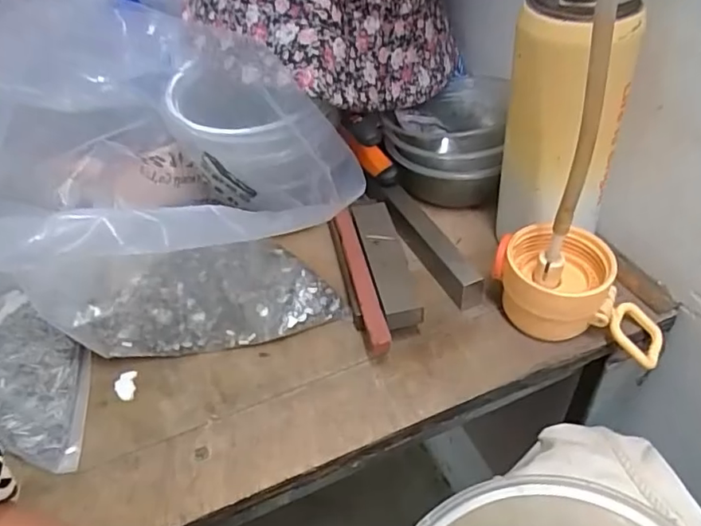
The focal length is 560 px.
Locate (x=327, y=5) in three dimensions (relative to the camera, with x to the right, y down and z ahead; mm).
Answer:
(-14, -164, 360)

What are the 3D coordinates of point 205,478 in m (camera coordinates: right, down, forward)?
(-0.075, 0.113, 0.301)

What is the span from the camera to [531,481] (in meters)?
0.24

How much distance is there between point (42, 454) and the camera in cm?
31.4

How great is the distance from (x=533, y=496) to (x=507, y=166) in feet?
0.73

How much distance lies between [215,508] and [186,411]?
0.06m

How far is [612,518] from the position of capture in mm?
232

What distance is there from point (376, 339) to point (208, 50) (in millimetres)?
239

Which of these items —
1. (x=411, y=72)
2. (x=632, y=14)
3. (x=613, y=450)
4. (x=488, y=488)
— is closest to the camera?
(x=488, y=488)

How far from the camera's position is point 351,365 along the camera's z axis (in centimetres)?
35.1

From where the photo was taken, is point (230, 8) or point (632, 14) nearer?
point (632, 14)

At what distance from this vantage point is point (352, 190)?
280 millimetres

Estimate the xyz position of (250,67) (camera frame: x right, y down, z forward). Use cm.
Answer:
(-6.6, -13.0, 38.0)

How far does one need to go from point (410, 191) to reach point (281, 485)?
24.0 cm

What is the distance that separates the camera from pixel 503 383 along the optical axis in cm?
33.0

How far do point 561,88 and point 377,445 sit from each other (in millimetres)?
222

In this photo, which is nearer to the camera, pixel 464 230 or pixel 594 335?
pixel 594 335

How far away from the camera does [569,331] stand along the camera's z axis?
0.34m

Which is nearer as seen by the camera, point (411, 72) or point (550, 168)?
point (550, 168)

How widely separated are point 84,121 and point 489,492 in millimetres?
310

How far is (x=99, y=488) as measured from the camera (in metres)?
0.30

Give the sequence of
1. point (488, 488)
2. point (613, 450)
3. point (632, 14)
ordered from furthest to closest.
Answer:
point (613, 450) > point (632, 14) > point (488, 488)

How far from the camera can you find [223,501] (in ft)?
0.96
